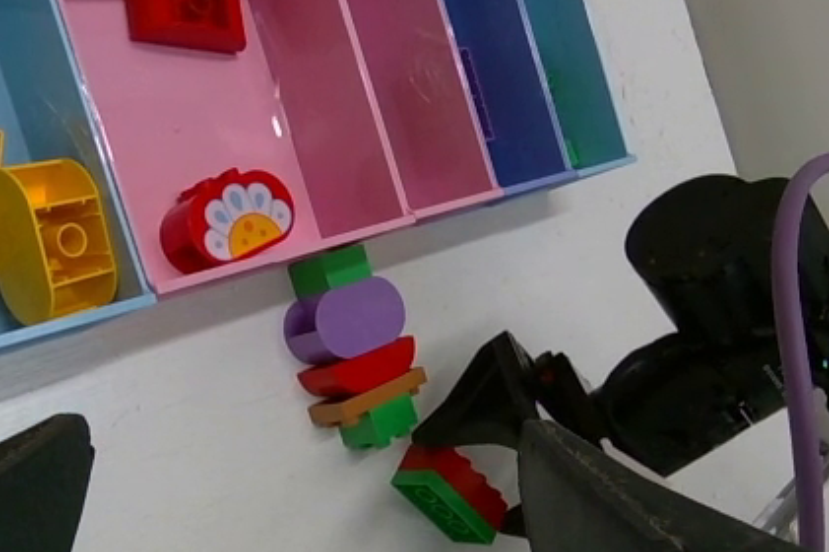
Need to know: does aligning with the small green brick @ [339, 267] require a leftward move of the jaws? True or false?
False
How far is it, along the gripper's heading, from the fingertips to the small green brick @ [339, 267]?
The small green brick @ [339, 267] lies ahead of the gripper tips, along the gripper axis, by 0.217 m.
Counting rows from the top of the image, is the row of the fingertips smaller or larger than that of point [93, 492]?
The row number is smaller for the fingertips.
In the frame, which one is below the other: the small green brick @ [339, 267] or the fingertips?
In the frame, the fingertips are below the small green brick @ [339, 267].
